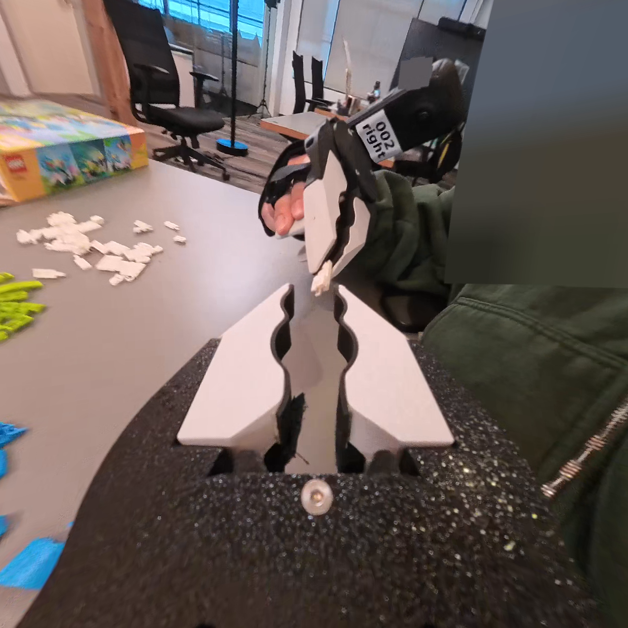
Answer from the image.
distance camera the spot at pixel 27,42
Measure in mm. 2894 mm
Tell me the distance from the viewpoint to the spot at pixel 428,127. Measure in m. 0.206 m
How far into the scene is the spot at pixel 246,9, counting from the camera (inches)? 181.7 in
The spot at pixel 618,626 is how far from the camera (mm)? 119 mm
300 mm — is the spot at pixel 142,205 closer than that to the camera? no
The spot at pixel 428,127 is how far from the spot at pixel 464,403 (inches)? 8.7 in
